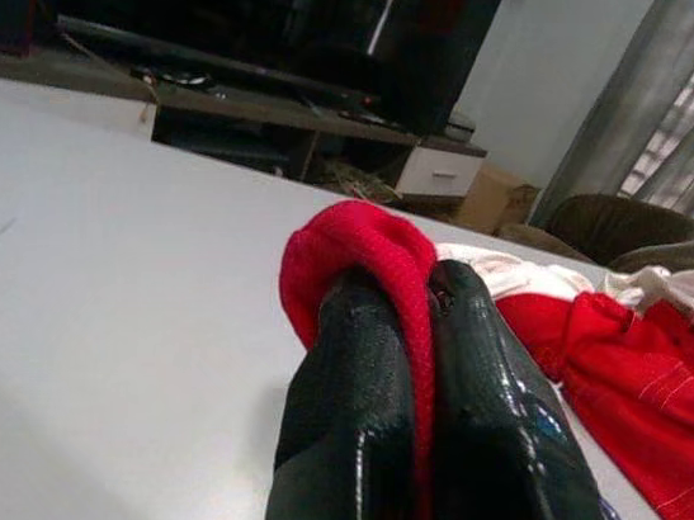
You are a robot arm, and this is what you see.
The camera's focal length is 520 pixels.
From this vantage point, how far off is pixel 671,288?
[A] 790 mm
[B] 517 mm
[B] 517 mm

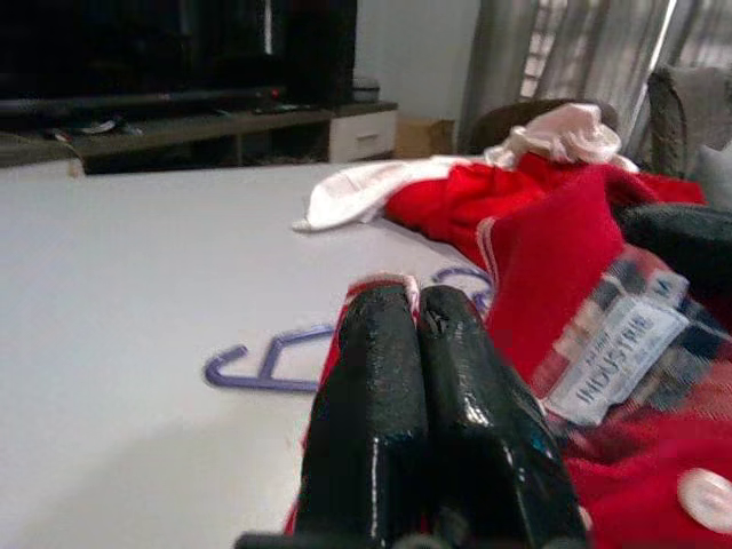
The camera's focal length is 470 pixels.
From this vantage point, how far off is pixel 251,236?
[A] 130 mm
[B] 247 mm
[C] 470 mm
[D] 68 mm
[C] 470 mm

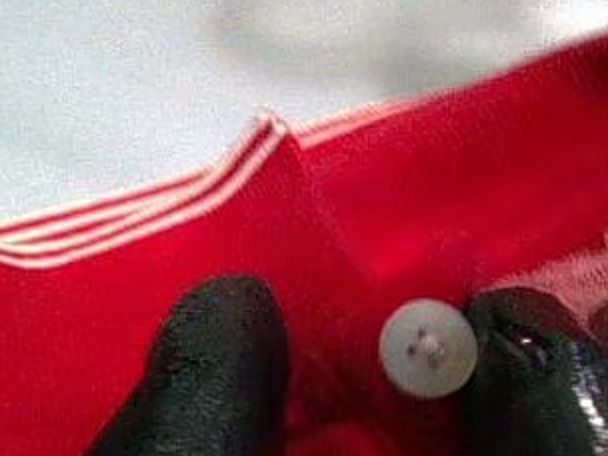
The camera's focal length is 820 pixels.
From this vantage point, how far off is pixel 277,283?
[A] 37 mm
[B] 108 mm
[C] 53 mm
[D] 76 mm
[B] 108 mm

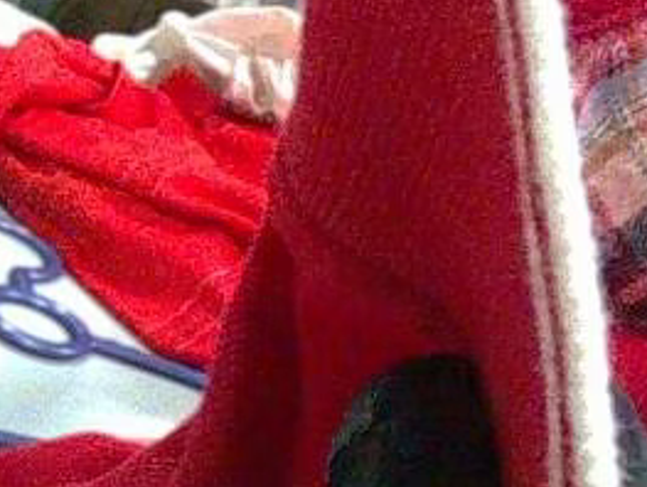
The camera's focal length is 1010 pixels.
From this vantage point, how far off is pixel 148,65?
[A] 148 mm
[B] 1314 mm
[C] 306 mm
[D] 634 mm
[D] 634 mm

